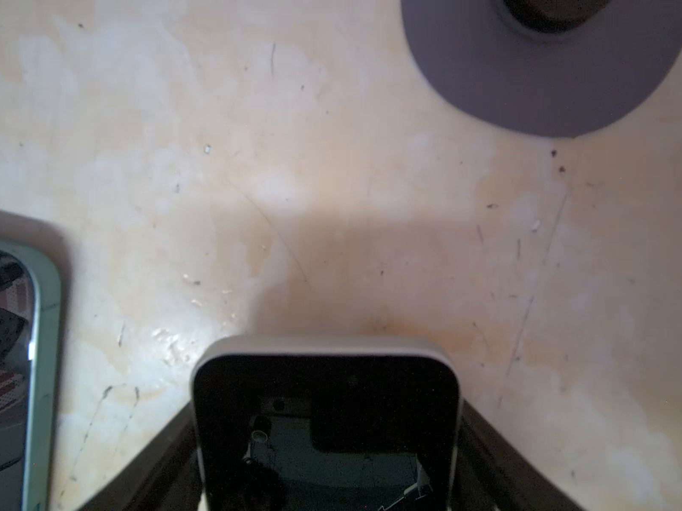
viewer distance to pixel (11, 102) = 0.087 metres
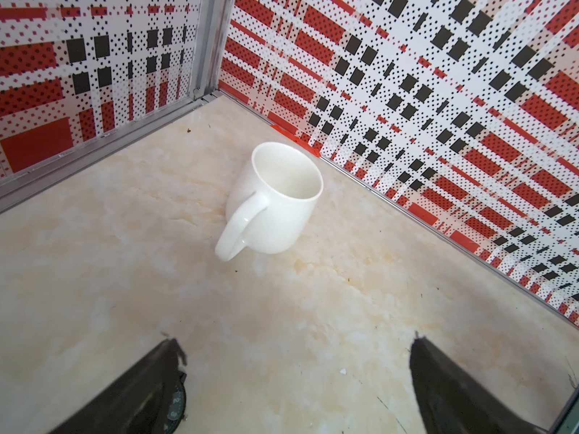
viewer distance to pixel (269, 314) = 0.244 metres
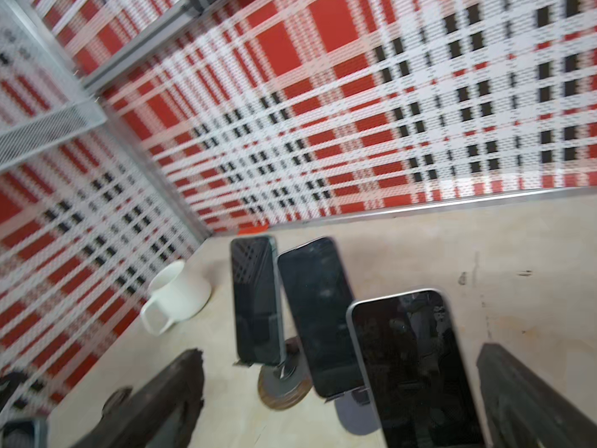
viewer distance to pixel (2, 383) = 0.459 metres
